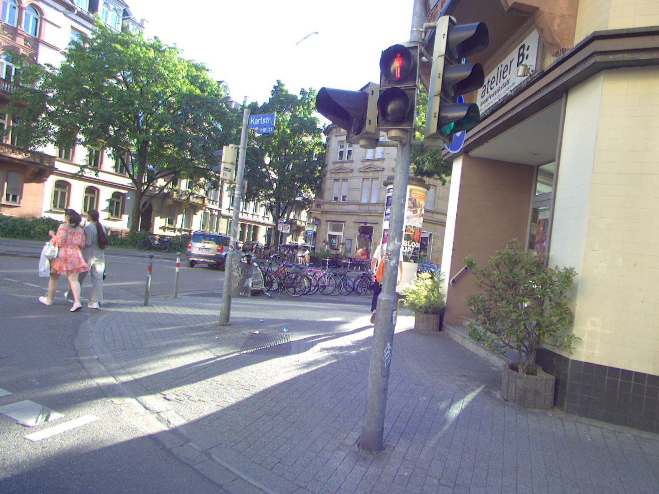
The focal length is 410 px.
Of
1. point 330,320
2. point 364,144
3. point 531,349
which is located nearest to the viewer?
point 364,144

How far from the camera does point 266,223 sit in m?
58.6

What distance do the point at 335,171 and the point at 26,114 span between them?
22.0 meters

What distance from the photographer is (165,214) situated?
42.6m

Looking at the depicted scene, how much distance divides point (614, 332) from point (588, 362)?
36cm

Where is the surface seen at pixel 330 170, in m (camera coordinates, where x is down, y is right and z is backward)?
(-6.85, 0.12, -38.00)

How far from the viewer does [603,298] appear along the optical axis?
372cm

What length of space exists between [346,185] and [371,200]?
3.37m

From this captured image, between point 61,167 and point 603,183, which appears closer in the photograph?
point 603,183

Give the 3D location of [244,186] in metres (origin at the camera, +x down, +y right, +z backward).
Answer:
(-0.97, -1.42, -6.90)

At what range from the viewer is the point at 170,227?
43121 mm

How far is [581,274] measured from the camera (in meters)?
3.81

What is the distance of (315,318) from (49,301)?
4719 millimetres

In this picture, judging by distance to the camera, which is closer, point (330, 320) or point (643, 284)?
point (643, 284)

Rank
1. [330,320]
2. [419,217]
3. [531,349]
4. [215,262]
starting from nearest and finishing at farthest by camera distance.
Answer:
[531,349]
[330,320]
[419,217]
[215,262]

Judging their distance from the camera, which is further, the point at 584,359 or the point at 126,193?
the point at 126,193

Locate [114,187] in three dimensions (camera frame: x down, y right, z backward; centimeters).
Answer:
(-510, -1904, -3723)

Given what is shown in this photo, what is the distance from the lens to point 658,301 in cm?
354

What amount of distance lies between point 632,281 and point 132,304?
8.56 meters

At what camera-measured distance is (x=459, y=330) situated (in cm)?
681

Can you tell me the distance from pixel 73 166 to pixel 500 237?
36.2 metres

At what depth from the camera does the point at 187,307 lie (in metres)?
8.60

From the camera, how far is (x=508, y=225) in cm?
726
